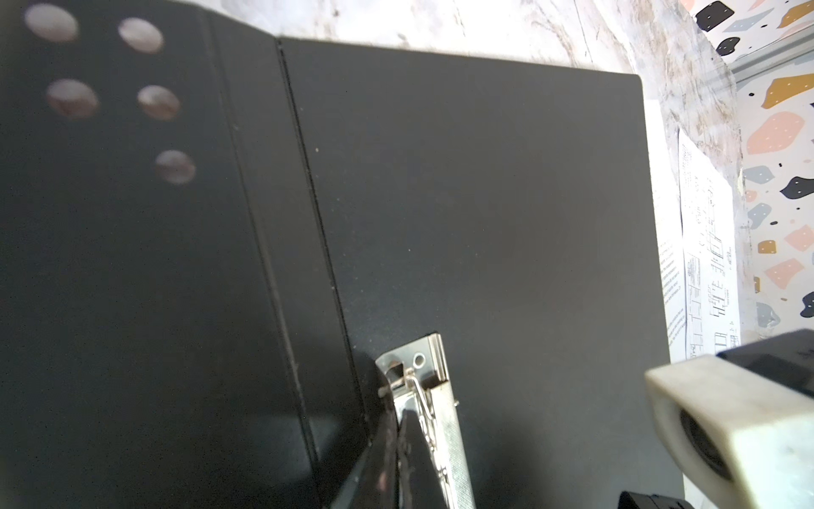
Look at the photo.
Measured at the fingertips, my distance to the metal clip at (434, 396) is 0.021 metres.
